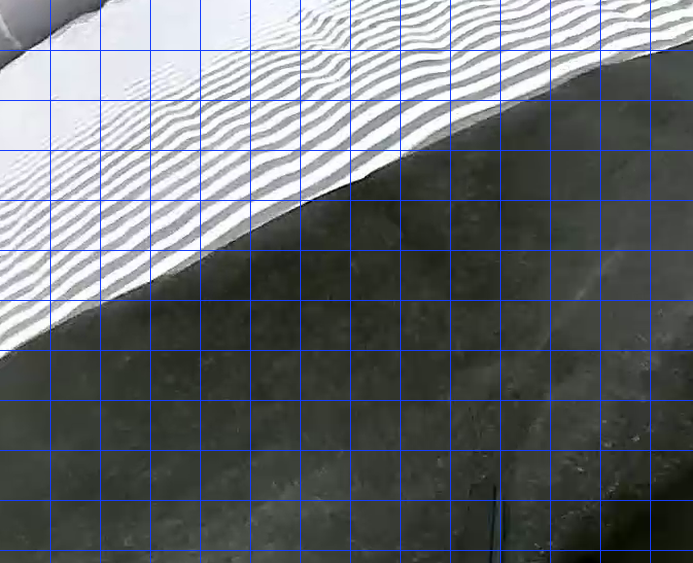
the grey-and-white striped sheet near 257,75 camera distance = 41.3 cm
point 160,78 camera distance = 48.1 cm
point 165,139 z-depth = 38.6 cm
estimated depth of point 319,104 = 35.1 cm
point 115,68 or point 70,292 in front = Point 70,292
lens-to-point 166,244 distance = 29.8 cm
